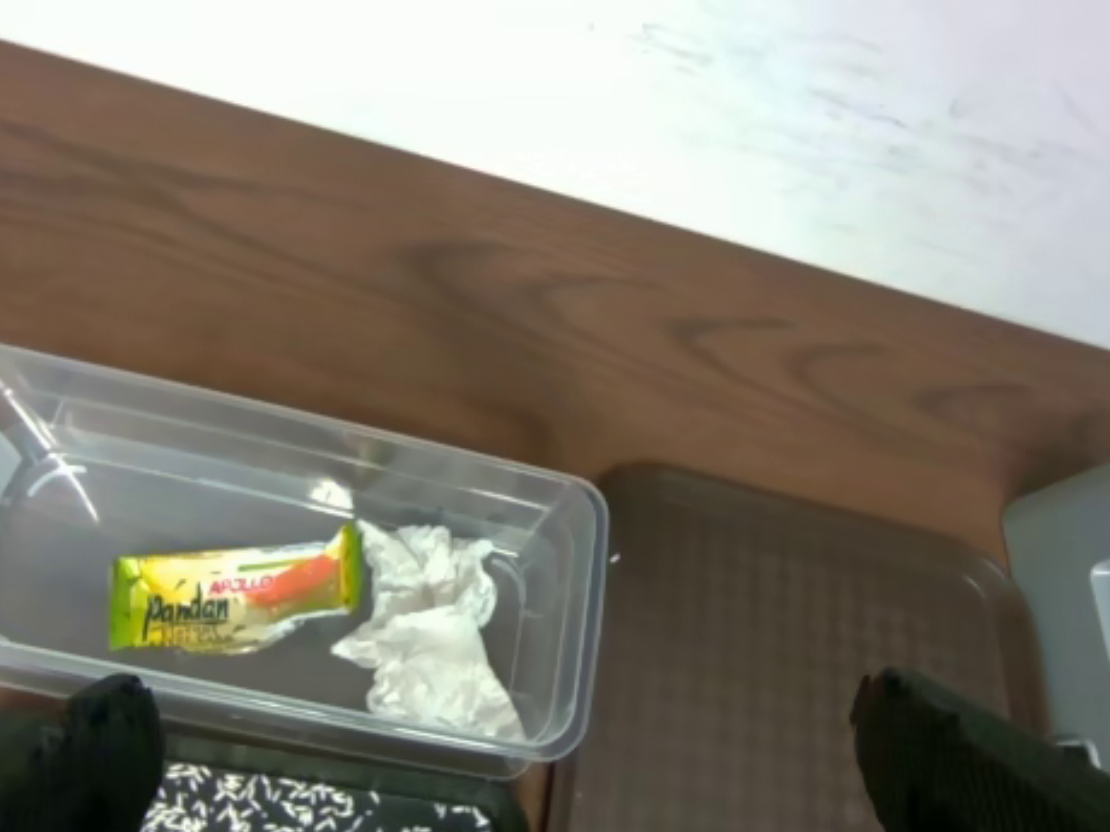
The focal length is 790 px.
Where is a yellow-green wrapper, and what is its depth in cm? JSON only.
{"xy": [232, 596], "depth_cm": 41.6}
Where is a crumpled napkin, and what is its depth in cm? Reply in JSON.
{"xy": [425, 637], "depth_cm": 40.0}
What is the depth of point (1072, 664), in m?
0.477
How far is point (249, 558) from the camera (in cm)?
42.3
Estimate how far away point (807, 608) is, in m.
0.495
